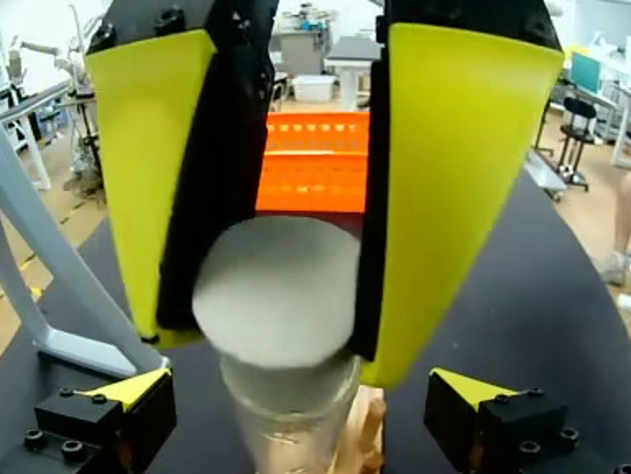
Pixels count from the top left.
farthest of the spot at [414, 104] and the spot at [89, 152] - the spot at [89, 152]
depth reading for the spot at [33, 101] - 204 centimeters
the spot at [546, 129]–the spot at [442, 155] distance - 405 centimeters
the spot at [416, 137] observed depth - 6 centimeters
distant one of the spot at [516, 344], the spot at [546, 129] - the spot at [546, 129]
